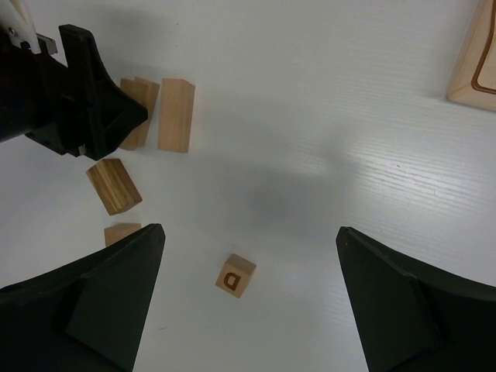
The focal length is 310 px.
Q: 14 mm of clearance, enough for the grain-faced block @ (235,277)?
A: nope
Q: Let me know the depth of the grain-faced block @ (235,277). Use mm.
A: 317 mm
